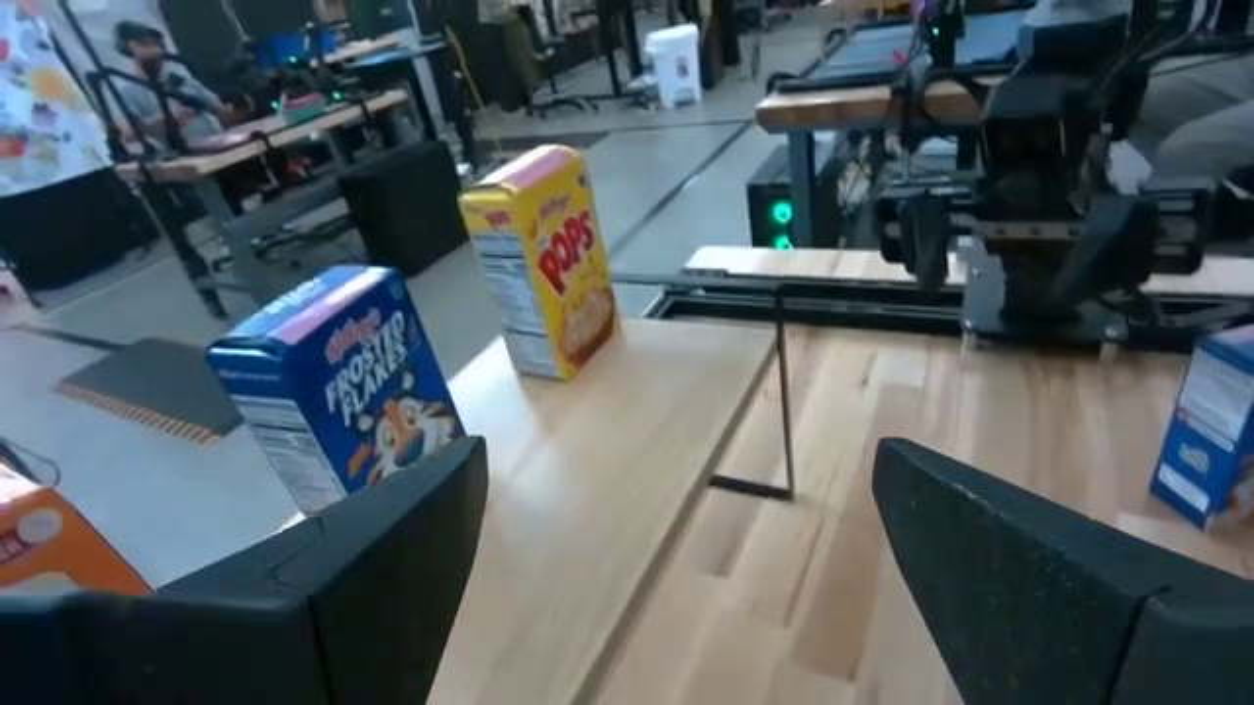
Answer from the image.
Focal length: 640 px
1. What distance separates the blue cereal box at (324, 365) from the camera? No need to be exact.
Looks like 0.24 m.
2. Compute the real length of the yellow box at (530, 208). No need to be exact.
I make the yellow box at (530, 208) about 0.13 m.
